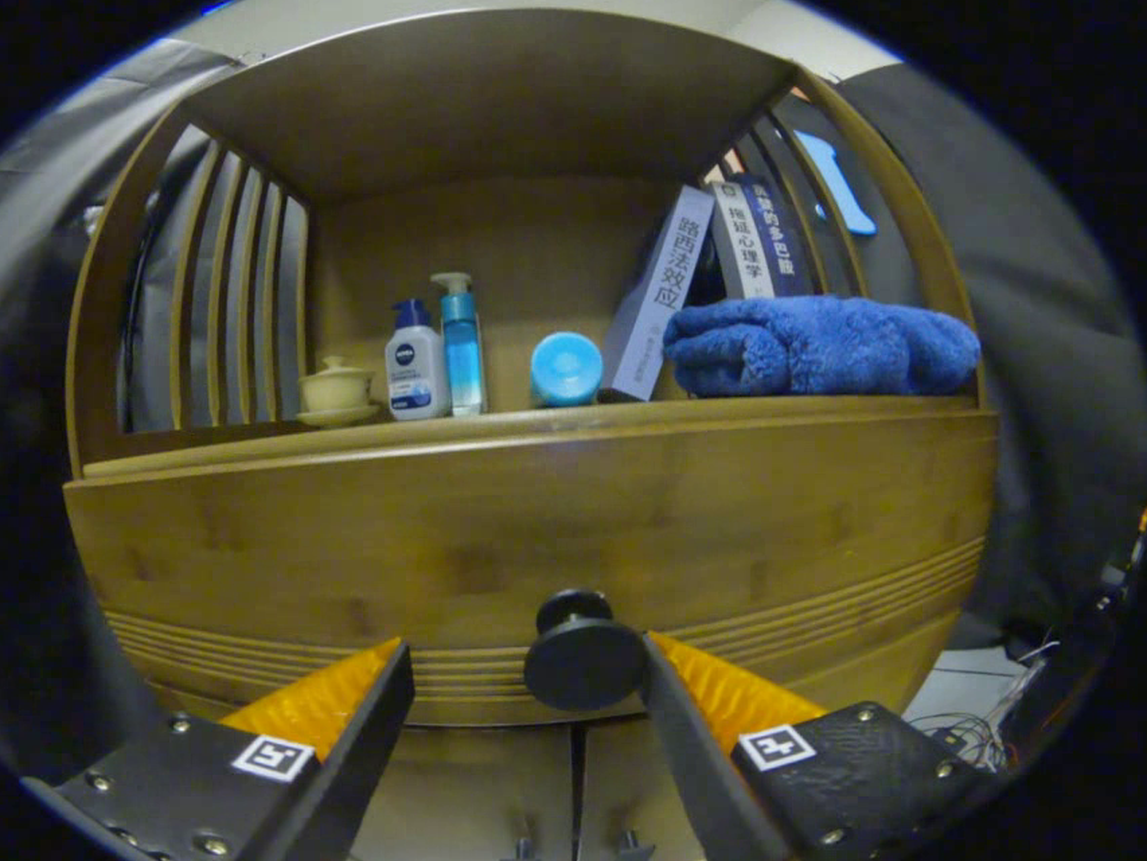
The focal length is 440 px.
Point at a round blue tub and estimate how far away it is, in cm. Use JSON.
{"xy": [565, 369], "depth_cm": 17.7}
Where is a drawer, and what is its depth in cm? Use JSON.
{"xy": [527, 544], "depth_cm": 15.4}
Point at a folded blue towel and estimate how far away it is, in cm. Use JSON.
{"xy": [820, 345], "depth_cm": 15.1}
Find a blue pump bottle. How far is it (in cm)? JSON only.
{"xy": [460, 345], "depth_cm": 42.1}
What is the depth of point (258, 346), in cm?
37.6
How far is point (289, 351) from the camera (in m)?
0.440
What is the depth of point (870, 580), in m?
0.158
